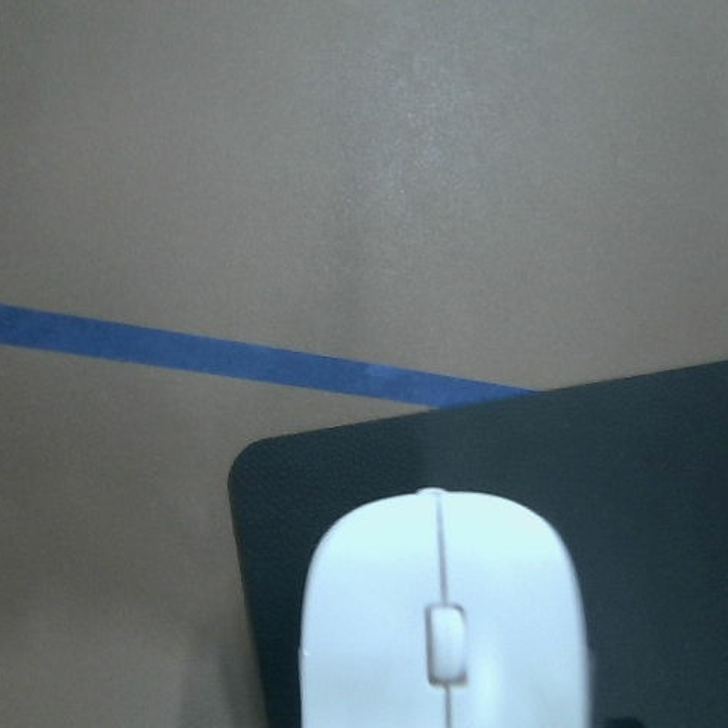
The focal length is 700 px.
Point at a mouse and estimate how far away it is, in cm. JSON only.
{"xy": [445, 621], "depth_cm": 13.8}
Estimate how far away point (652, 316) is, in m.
0.24
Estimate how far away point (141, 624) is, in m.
0.18
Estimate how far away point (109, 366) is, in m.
0.19
